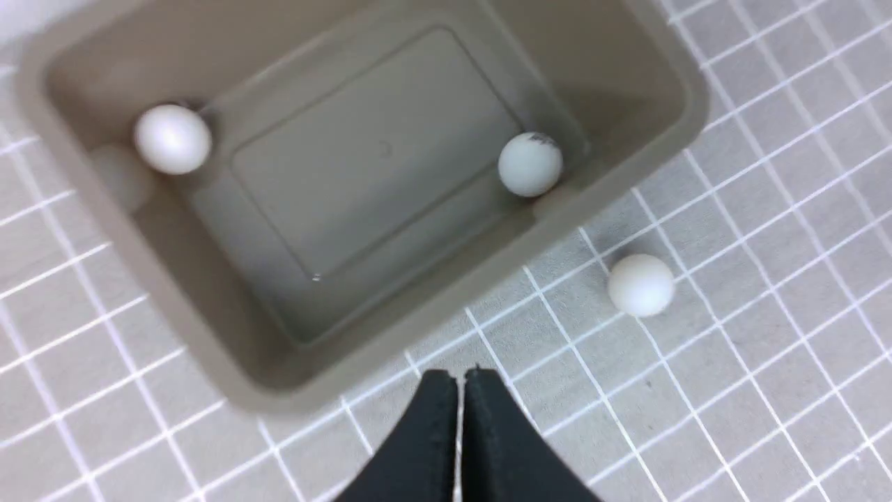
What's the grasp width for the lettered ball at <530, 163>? About 0.043 metres.
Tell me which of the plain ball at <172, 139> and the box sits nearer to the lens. The box.
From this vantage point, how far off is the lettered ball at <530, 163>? About 0.399 metres.
